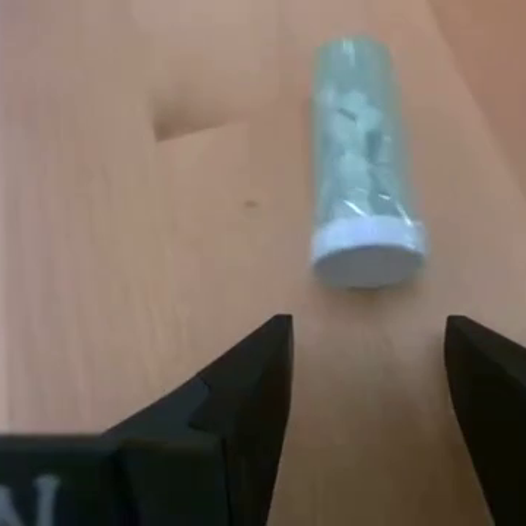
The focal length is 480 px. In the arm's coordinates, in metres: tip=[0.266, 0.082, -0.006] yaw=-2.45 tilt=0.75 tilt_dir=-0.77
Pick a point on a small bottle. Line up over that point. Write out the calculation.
Small bottle: at (368, 235)
Going straight down, the gripper lands at: (377, 351)
Offset right in the picture: about -0.002 m
Offset up in the picture: about 0.018 m
Picture right, in the arm's axes = (cos(yaw), sin(yaw)) = (cos(-2.45), sin(-2.45)) = (-0.770, -0.638)
Picture up, in the arm's axes = (-sin(yaw), cos(yaw)) = (0.638, -0.770)
Move = offset right * picture right + offset up * picture up = -0.002 * (-0.770, -0.638) + 0.018 * (0.638, -0.770) = (0.013, -0.013) m
New position = tip + move = (0.266, 0.082) + (0.013, -0.013) = (0.279, 0.069) m
Length of the move = sqrt(0.013^2 + (-0.013)^2) = 0.018 m
Already lined up (within 0.02 m)? 0.018 < 0.02, so yes
